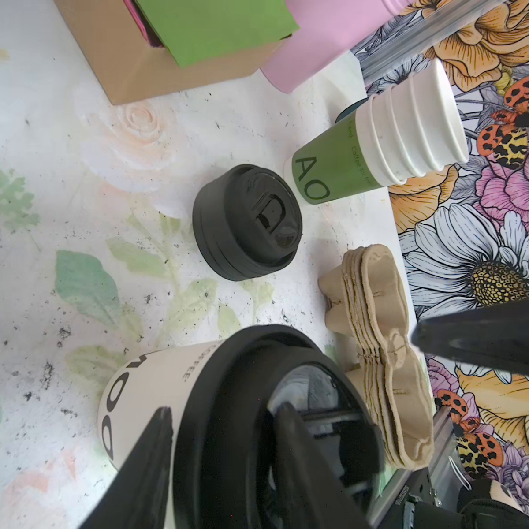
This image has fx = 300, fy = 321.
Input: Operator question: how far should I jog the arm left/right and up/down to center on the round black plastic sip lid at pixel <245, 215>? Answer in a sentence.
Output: The in-plane displacement between the gripper axis and the round black plastic sip lid at pixel <245, 215> amounts to 0.018 m to the right and 0.014 m up.
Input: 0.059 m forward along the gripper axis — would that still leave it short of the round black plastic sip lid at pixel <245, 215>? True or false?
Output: true
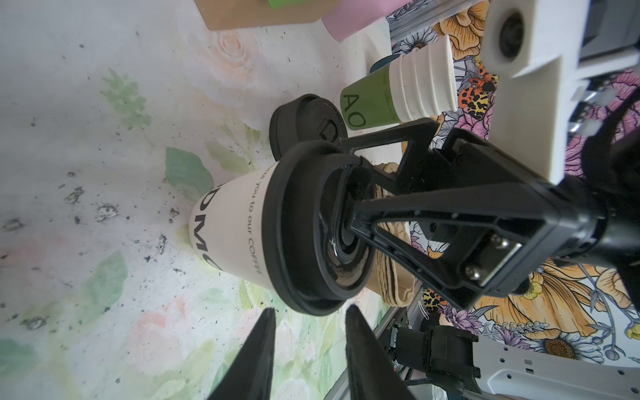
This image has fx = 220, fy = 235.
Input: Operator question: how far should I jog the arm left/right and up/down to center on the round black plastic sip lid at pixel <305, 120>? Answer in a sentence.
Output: The in-plane displacement between the gripper axis and the round black plastic sip lid at pixel <305, 120> amounts to 0.004 m to the left and 0.047 m up.
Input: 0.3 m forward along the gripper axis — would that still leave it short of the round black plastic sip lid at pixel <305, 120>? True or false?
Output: false
